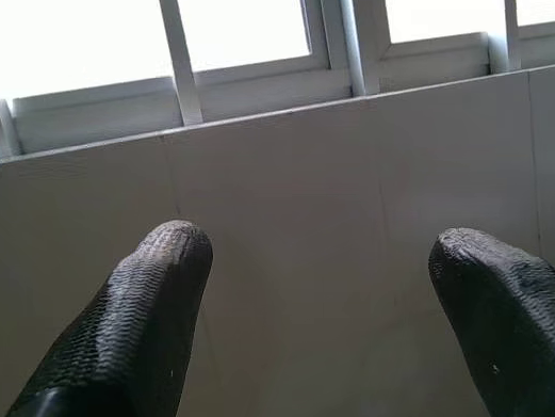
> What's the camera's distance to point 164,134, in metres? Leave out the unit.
0.360
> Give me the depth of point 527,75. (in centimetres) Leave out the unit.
44.8
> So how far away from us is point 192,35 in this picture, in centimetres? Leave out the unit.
44.9
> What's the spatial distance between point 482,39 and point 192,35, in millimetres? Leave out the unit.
357
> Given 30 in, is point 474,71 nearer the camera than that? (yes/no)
yes
